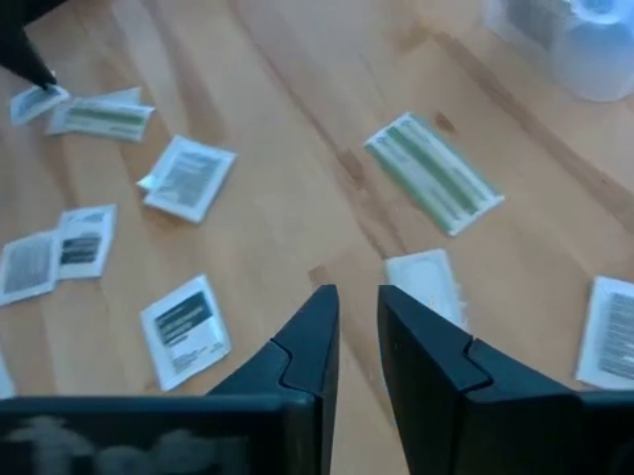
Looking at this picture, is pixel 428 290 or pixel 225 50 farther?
pixel 225 50

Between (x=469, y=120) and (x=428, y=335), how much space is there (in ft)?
0.772

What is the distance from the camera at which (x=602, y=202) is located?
9.32 inches

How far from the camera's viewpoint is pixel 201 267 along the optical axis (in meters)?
0.284

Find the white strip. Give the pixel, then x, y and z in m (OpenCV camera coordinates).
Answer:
(427,283), at (0.063, 0.026, 0.244)

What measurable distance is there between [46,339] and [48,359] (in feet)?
0.046

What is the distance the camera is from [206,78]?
353 mm

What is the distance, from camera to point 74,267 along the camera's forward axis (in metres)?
0.309

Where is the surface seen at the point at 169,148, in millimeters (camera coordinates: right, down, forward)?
(-113, -68, 330)

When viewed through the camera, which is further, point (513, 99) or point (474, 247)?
point (513, 99)

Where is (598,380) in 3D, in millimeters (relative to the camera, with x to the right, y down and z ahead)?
(136, 69, 204)

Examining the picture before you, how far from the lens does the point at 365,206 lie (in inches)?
10.72

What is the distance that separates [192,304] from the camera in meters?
0.275

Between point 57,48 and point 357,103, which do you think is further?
point 57,48

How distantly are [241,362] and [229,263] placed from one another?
0.064 m

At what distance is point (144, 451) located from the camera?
34mm

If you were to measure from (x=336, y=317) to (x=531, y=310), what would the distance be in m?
0.176

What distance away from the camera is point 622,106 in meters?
0.256
